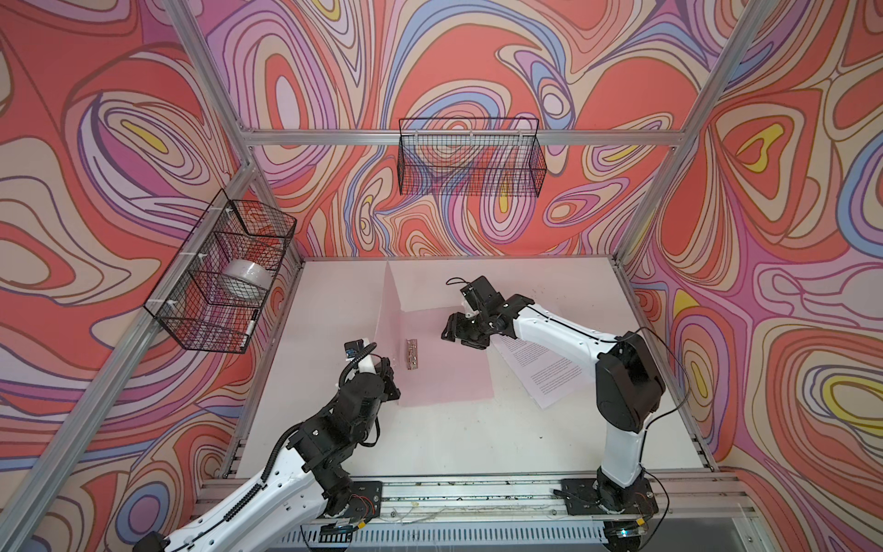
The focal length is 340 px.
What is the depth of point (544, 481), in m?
0.780
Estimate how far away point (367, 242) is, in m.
1.222
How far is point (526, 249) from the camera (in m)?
1.255
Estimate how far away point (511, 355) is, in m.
0.983
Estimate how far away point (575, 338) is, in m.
0.553
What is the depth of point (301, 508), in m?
0.588
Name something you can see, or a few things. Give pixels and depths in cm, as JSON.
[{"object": "white tape roll", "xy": [242, 277], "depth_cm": 72.1}, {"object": "aluminium base rail", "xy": [519, 510], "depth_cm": 73.5}]
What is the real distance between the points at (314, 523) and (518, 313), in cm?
61.9
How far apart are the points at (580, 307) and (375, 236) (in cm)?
74.0
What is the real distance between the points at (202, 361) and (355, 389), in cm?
47.2
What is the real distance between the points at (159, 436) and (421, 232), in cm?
87.6
